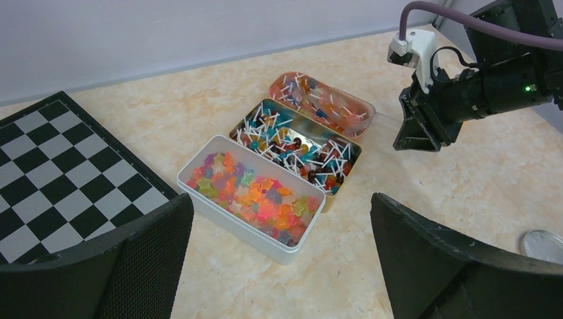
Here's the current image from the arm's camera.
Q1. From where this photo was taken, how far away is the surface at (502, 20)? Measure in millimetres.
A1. I'd say 301mm.

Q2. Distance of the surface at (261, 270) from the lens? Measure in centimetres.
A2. 40.6cm or so.

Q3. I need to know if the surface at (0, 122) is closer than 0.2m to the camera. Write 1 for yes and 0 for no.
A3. 0

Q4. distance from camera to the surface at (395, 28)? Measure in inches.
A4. I'd say 32.9in.

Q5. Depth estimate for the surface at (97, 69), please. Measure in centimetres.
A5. Its depth is about 57.5cm.

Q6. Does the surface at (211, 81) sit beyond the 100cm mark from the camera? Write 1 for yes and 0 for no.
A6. 0

